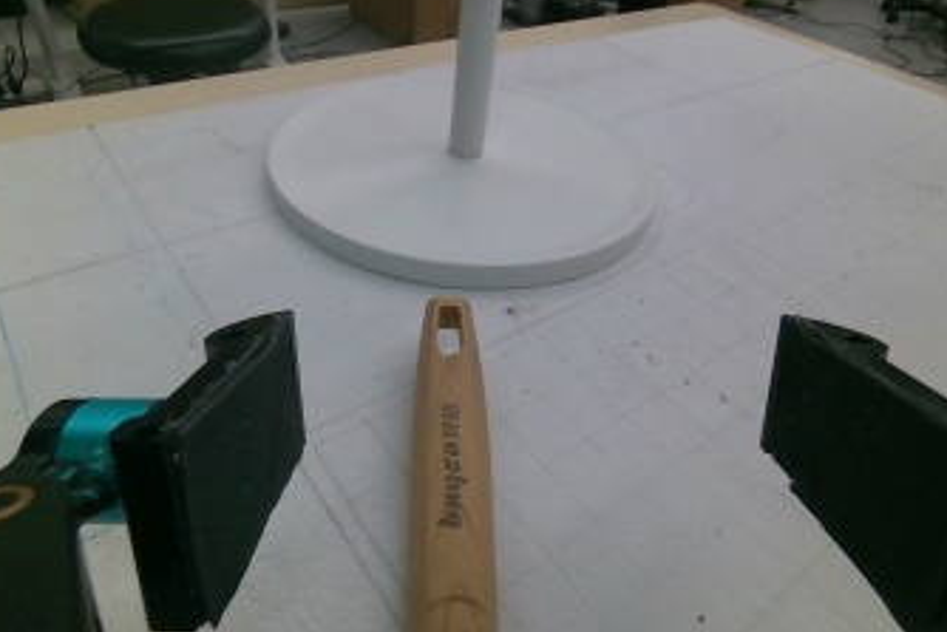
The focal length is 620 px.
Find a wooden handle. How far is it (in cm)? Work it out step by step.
Location: (449, 474)
Edges: (412, 477), (491, 477)
Span in pixels = 491 - 412 = 79 px
Physical span: about 2.3 cm
Distance = focal length * physical span / span in pixels = 620 * 2.3 / 79 = 18.1 cm
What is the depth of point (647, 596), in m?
0.173
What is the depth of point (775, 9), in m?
3.114
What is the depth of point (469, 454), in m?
0.177
